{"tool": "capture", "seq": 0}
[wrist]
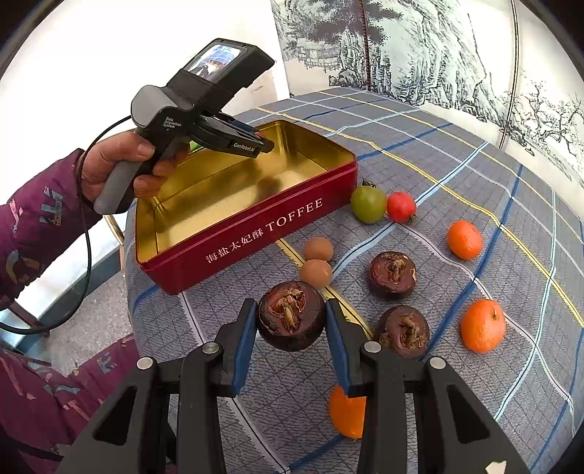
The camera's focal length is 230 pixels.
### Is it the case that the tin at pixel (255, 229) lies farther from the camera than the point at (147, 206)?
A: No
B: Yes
A: No

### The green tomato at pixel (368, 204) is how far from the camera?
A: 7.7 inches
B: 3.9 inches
A: 7.7 inches

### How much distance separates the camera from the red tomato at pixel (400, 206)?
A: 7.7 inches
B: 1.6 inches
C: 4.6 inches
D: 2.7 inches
A: 7.7 inches

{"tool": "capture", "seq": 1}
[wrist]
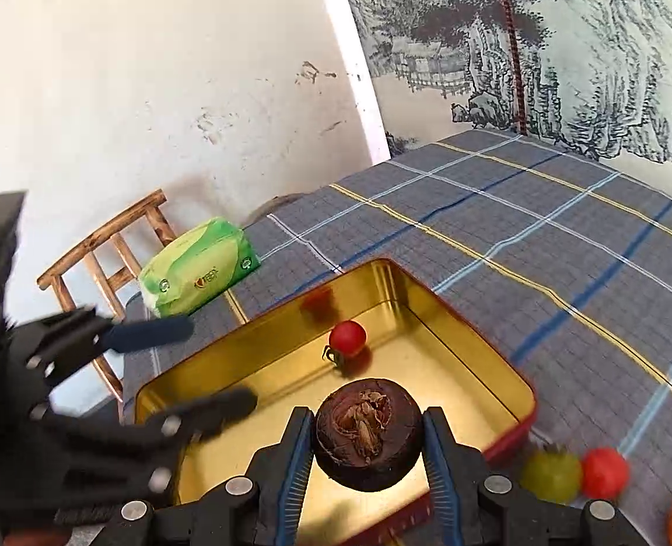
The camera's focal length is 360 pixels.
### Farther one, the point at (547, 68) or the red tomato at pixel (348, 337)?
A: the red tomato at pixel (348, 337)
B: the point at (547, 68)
B: the point at (547, 68)

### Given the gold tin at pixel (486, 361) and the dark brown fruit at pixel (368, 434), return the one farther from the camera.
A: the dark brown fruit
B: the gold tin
B: the gold tin

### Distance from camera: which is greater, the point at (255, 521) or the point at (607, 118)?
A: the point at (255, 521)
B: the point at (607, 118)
B: the point at (607, 118)

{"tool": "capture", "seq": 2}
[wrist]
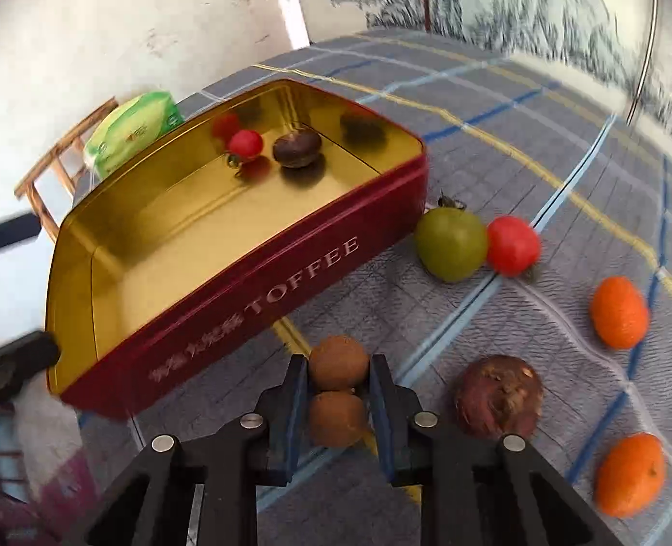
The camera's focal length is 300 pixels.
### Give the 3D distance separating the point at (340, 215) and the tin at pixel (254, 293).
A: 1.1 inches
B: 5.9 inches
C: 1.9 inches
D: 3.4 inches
C: 1.9 inches

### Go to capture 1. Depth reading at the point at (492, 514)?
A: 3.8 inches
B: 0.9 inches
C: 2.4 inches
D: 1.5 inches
C: 2.4 inches

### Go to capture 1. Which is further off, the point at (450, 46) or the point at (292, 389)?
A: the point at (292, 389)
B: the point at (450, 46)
B: the point at (450, 46)

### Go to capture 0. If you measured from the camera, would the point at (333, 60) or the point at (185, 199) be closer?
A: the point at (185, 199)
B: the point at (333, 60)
A: the point at (185, 199)

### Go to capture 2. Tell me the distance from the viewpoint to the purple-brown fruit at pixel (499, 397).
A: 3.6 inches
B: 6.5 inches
A: 3.6 inches

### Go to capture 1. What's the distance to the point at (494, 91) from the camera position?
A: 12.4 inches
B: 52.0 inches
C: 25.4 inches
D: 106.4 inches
C: 25.4 inches

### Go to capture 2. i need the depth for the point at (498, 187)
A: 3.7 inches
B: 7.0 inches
B: 7.0 inches

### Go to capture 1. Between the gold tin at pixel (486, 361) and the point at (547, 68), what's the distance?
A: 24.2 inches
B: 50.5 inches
A: 24.2 inches

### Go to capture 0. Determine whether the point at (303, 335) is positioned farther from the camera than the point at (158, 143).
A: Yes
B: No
B: No

